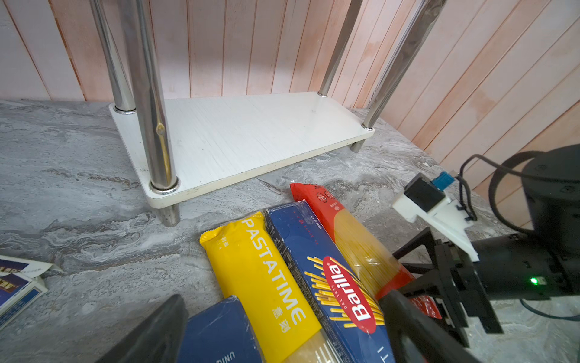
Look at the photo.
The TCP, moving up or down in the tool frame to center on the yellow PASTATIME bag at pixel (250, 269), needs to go 9cm down.
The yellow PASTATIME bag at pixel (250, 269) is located 14cm from the end effector's fingertips.
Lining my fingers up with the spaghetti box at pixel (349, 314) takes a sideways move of 7cm to the right.
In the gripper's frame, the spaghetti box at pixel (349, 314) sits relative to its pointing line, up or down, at 12cm down.
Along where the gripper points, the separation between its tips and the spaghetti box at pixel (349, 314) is 7cm.
